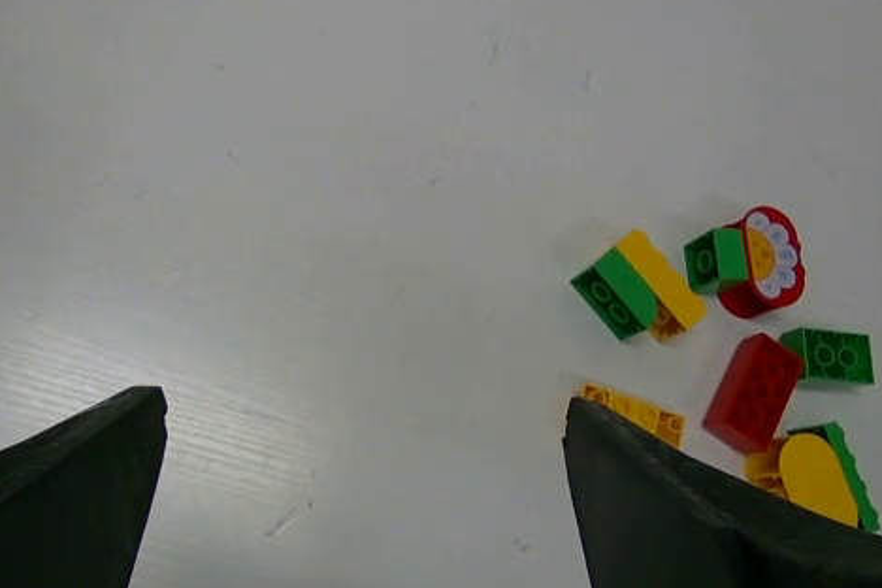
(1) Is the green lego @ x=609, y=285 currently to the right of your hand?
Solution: yes
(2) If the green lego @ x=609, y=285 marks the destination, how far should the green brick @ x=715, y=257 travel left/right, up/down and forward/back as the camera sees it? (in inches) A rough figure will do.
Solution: 3 inches left, then 1 inch down, then 1 inch back
